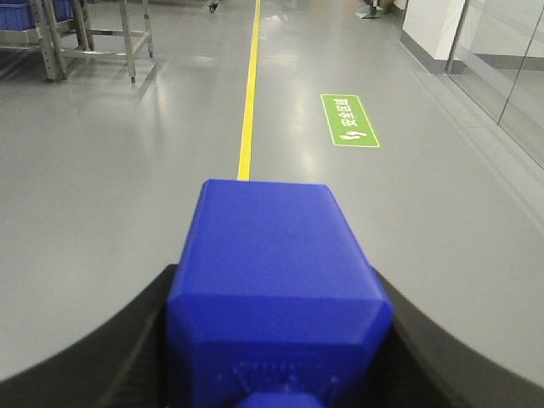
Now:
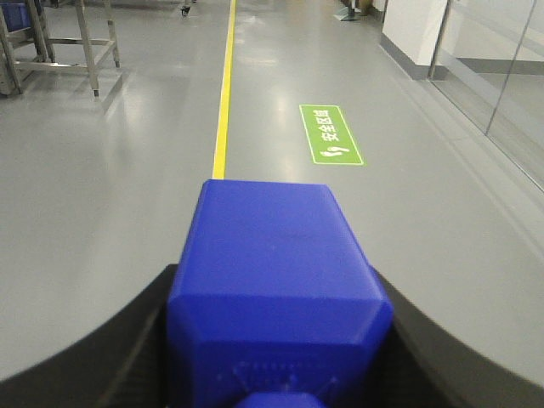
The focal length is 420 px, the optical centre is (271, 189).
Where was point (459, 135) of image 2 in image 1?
[472, 125]
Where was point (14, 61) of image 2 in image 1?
[60, 49]
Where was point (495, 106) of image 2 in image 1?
[508, 97]
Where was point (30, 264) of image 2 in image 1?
[82, 220]
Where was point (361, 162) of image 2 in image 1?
[378, 145]
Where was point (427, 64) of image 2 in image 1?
[445, 58]
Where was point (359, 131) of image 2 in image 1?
[376, 119]
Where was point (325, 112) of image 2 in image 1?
[345, 101]
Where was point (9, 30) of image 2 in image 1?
[57, 20]
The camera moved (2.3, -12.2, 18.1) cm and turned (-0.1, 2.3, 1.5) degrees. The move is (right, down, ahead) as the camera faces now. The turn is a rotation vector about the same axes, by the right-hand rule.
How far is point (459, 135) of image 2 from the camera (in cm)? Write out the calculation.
In image 1: (472, 125)
Lens distortion: small
Without the rotation = (472, 125) rotated by (0.1, -2.3, -1.5) degrees = (450, 120)
Shift in y = 120 - 135 = -15 px
Pixels from centre = 120 - 189 = -69 px
Depth = (focal length · move down - pixels from centre · move ahead) / shift = (420 · (-12.2) - (-69) · 18.1) / (-15) = (-5124 - (-1248.9)) / (-15) = -3875.1 / (-15) = 258.3 cm
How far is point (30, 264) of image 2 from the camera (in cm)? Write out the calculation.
In image 1: (82, 220)
Lens distortion: small
Without the rotation = (82, 220) rotated by (0.1, -2.3, -1.5) degrees = (62, 225)
Shift in y = 225 - 264 = -39 px
Pixels from centre = 225 - 189 = 36 px
Depth = (focal length · move down - pixels from centre · move ahead) / shift = (420 · (-12.2) - 36 · 18.1) / (-39) = (-5124 - 651.6) / (-39) = -5775.6 / (-39) = 148.1 cm
